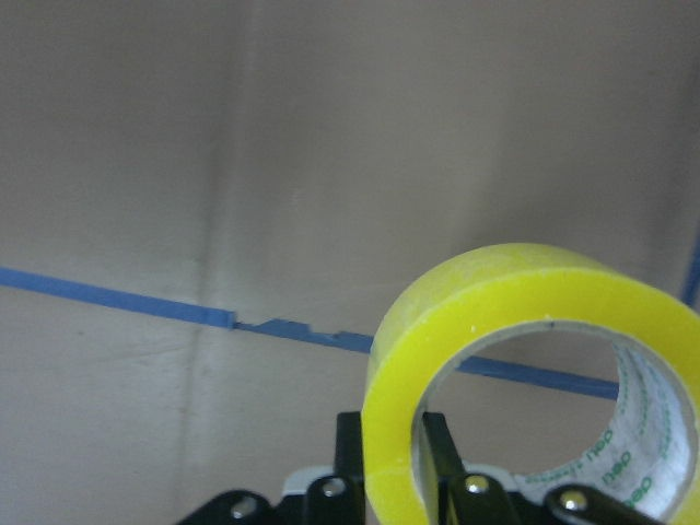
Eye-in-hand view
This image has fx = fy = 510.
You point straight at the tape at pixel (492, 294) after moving three centimetres to the right and five centimetres up.
